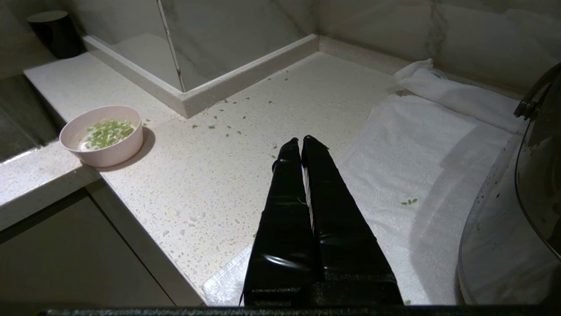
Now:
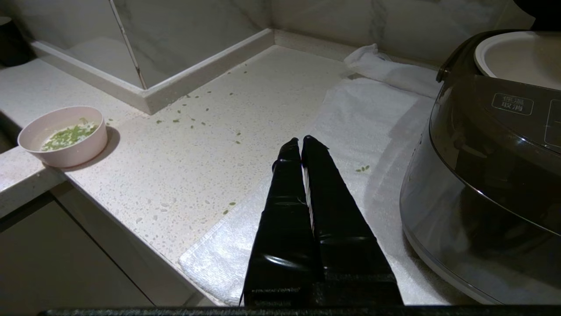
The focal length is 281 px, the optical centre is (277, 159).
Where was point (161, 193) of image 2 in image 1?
[190, 205]
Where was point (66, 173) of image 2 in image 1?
[101, 173]
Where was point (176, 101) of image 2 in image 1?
[213, 105]
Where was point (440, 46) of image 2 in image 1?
[508, 67]
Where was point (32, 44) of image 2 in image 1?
[84, 38]
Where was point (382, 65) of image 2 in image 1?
[438, 83]
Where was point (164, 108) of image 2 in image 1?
[201, 112]
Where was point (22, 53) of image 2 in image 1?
[74, 46]
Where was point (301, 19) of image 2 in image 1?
[350, 26]
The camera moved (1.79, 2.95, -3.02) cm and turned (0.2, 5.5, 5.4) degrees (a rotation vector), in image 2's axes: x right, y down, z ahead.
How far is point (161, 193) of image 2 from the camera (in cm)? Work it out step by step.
Same point in image 1: (190, 205)
Lens distortion: small
With the camera's turn undone = (190, 205) rotated by (-0.2, -5.5, -5.4) degrees = (164, 217)
Shift in y = 217 - 193 = 24 px
Pixels from centre = 217 - 159 = 58 px
Depth = (focal length * move down - pixels from centre * move ahead) / shift = (281 * 2.95 - 58 * (-3.02)) / 24 = (828.95 - (-175.16)) / 24 = 1004.11 / 24 = 41.8 cm
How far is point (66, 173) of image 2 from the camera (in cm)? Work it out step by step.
Same point in image 1: (101, 173)
Lens distortion: small
With the camera's turn undone = (101, 173) rotated by (-0.2, -5.5, -5.4) degrees = (63, 194)
Shift in y = 194 - 173 = 21 px
Pixels from centre = 194 - 159 = 35 px
Depth = (focal length * move down - pixels from centre * move ahead) / shift = (281 * 2.95 - 35 * (-3.02)) / 21 = (828.95 - (-105.7)) / 21 = 934.65 / 21 = 44.5 cm
